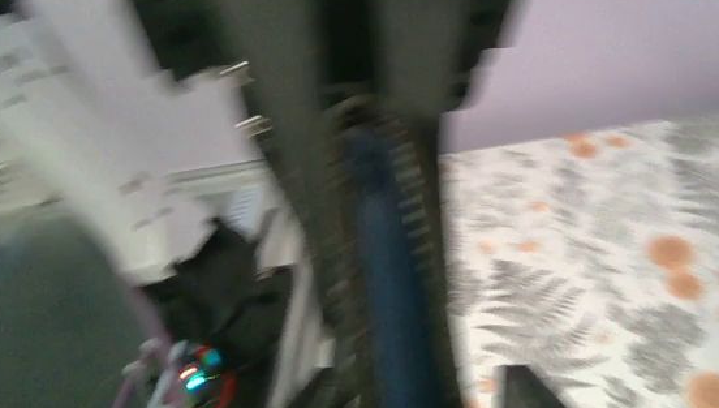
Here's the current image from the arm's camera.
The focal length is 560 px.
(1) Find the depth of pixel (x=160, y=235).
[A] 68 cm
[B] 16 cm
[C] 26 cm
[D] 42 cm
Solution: D
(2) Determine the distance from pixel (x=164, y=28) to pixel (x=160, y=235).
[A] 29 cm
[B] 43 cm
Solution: A
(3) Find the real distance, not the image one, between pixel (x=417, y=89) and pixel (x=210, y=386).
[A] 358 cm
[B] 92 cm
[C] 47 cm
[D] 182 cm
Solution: C
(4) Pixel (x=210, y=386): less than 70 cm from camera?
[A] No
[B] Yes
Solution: B
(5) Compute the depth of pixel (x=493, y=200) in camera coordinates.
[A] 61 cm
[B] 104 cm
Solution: A
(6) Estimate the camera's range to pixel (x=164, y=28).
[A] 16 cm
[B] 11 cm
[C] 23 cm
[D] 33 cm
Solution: A
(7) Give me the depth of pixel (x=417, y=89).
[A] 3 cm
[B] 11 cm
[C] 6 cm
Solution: B
